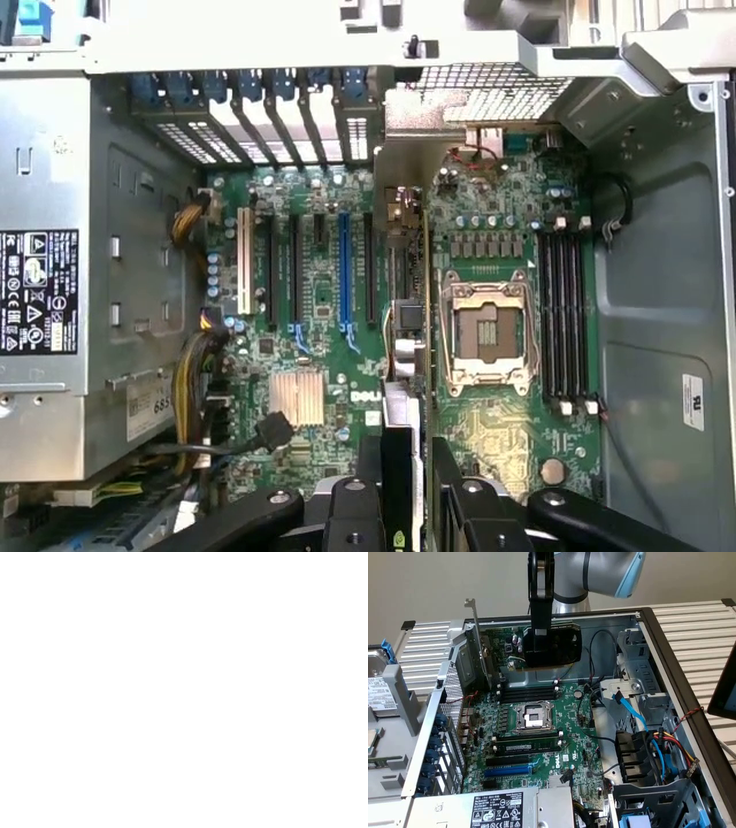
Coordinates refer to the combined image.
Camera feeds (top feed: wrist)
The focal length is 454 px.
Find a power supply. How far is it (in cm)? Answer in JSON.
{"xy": [46, 288], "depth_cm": 22.9}
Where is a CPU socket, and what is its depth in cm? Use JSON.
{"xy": [484, 334], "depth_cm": 37.1}
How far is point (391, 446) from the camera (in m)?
0.13
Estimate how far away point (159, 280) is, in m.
0.31
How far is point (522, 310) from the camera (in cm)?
36.7
